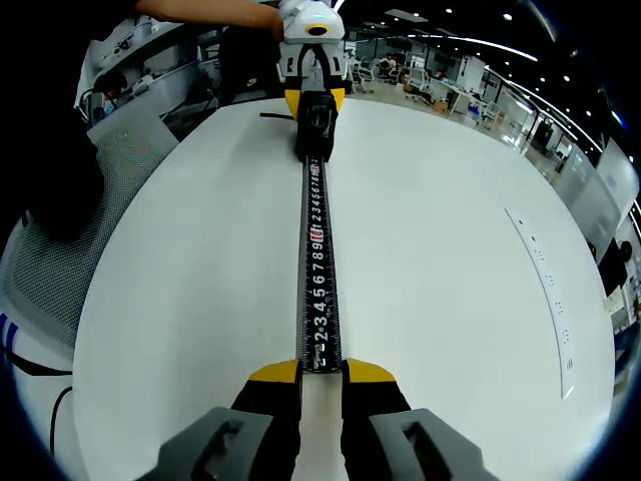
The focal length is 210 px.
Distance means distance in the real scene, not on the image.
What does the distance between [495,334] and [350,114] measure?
465mm

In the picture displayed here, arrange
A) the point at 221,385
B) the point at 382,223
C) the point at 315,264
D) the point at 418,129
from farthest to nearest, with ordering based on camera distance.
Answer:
the point at 418,129
the point at 382,223
the point at 315,264
the point at 221,385

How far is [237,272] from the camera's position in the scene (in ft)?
0.527

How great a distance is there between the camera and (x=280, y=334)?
0.134 meters

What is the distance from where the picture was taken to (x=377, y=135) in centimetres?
32.3

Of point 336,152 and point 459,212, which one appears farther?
point 336,152

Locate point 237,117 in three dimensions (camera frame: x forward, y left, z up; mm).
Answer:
(379, 194, 316)

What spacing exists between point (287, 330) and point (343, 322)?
0.039 metres

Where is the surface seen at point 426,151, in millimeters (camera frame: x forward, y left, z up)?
(303, -178, 181)

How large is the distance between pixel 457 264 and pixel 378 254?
8.2cm

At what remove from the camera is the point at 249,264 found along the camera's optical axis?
0.166m

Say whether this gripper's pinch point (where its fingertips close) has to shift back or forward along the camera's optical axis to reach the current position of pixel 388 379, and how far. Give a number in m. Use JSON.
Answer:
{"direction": "back", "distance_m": 0.043}

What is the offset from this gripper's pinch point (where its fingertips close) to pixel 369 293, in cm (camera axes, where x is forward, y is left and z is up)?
(3.1, -3.1, 3.4)

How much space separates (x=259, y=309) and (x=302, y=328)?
0.038 m

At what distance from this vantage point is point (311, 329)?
0.411 ft

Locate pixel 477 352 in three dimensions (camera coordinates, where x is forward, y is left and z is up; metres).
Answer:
(0.125, -0.125, -0.078)

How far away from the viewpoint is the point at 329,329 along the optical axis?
12.7 centimetres

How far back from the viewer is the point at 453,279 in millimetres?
164

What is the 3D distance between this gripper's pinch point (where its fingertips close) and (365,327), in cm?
3.2

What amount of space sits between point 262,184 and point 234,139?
0.167 m

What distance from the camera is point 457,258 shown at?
17.7 centimetres

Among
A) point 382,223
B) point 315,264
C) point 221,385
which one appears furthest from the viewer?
point 382,223

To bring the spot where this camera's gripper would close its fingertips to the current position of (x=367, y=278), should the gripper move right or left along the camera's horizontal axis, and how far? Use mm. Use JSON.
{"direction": "right", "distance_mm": 30}

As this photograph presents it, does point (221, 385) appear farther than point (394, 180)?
No

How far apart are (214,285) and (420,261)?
0.174 meters

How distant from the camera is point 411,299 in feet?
0.504

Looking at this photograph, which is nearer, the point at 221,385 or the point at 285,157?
the point at 221,385
